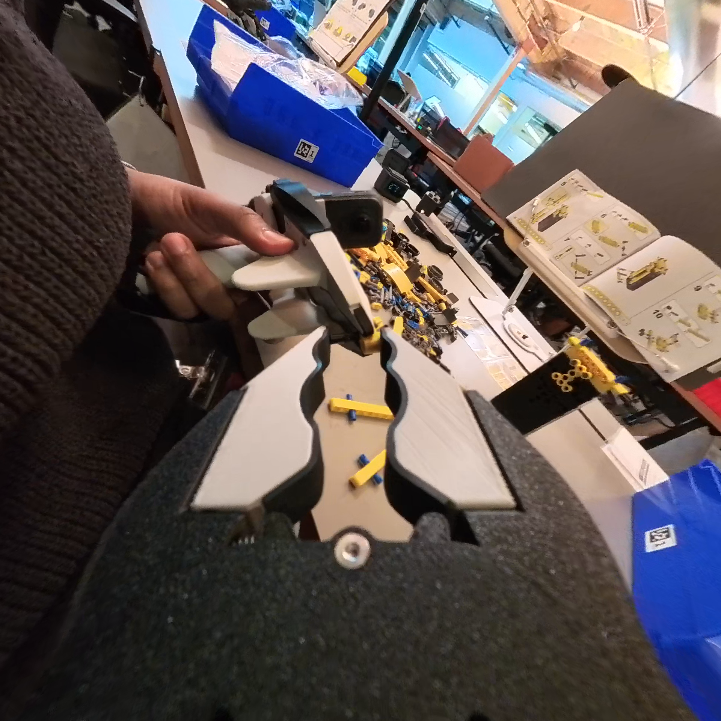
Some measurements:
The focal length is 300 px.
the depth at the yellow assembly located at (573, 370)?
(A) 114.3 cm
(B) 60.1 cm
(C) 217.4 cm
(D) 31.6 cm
(D) 31.6 cm

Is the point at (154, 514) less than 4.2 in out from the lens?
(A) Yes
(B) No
(A) Yes

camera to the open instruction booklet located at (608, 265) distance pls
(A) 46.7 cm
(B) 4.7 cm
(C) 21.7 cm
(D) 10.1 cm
(A) 46.7 cm

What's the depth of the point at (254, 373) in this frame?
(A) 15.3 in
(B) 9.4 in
(B) 9.4 in

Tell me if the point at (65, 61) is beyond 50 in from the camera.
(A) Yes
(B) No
(B) No

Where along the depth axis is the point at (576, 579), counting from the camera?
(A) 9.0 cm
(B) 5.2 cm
(B) 5.2 cm

